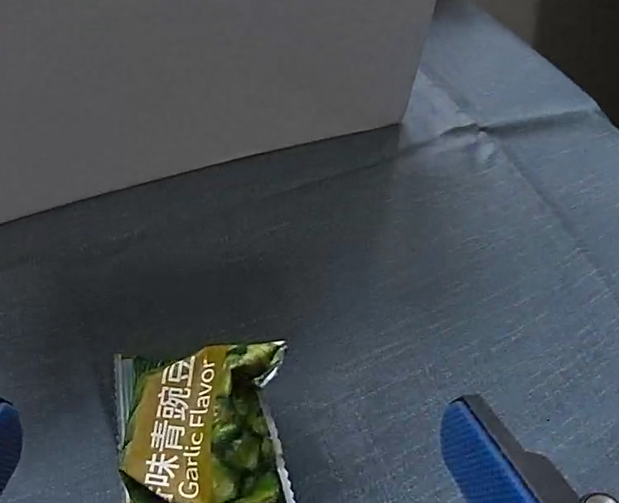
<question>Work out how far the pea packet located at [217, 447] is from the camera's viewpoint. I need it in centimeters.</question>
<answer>12.2 cm</answer>
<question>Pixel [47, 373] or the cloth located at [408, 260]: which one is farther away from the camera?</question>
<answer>the cloth located at [408, 260]</answer>
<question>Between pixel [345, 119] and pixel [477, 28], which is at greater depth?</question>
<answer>pixel [477, 28]</answer>
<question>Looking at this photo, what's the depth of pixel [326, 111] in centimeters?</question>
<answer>22.3 cm</answer>
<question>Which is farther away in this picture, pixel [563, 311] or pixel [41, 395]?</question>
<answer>pixel [563, 311]</answer>
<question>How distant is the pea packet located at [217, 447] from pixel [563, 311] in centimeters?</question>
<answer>15.3 cm</answer>
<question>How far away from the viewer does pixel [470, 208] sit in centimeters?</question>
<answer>22.4 cm</answer>
